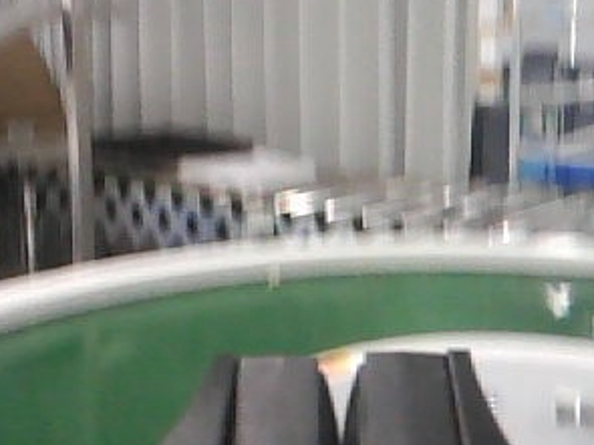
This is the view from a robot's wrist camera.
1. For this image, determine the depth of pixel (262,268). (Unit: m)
1.459
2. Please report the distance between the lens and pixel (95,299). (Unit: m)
1.312
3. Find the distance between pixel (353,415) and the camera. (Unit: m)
0.108
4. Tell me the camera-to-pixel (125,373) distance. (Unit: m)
1.078
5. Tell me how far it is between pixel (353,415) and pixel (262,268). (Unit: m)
1.353
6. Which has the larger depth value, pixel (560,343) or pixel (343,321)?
pixel (343,321)
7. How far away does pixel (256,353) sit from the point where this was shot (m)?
1.123
